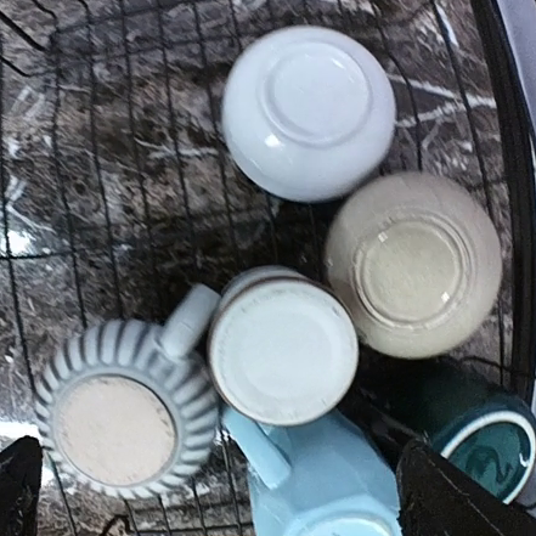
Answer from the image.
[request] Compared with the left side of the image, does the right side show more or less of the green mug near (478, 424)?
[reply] more
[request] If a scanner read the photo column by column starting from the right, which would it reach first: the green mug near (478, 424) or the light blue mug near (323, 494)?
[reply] the green mug
